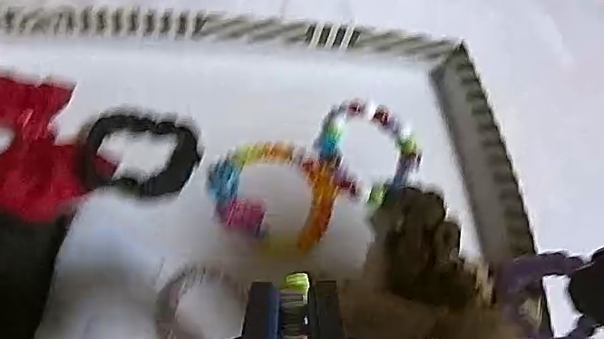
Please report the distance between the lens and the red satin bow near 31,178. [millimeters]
I'd say 258 millimeters.

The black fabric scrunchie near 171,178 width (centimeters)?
6.7 centimeters or so.

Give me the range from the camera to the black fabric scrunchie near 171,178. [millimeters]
Approximately 304 millimeters.

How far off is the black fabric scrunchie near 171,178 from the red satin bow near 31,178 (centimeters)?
About 7.9 centimeters apart.

